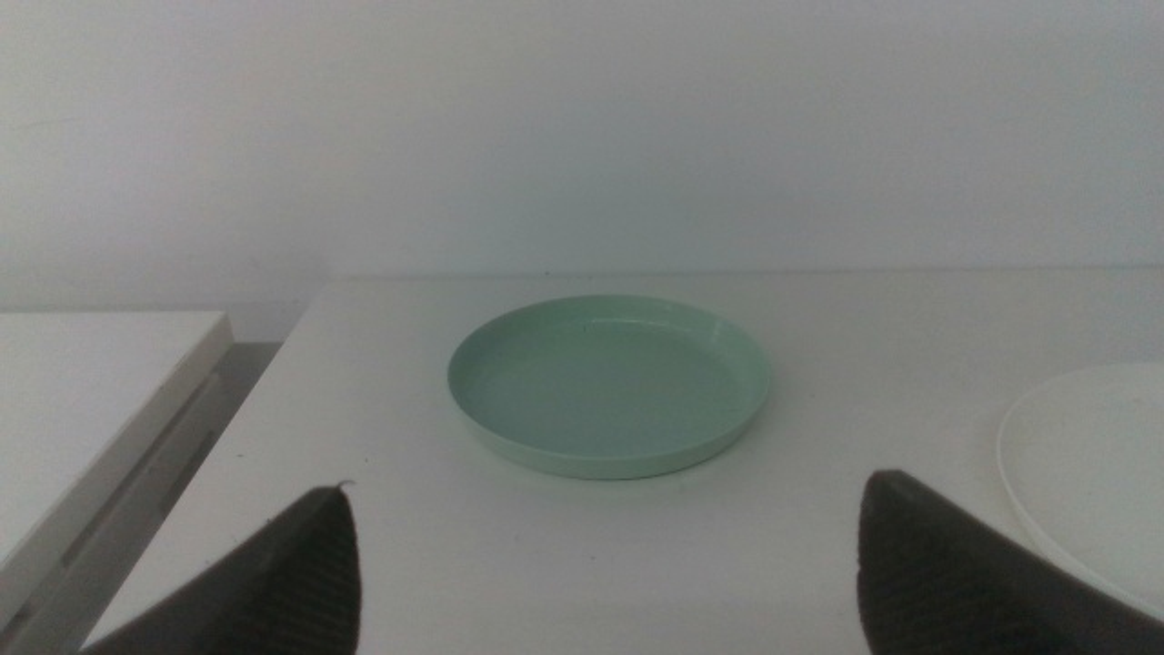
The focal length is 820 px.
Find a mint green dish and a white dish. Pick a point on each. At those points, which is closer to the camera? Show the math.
Mint green dish: at (610, 386), depth: about 48.0 cm
White dish: at (1092, 483), depth: about 39.4 cm
Comparison: 39.4 < 48.0
Closer to the camera: white dish
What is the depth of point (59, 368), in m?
0.516
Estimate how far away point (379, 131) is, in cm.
58.4
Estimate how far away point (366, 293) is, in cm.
61.6
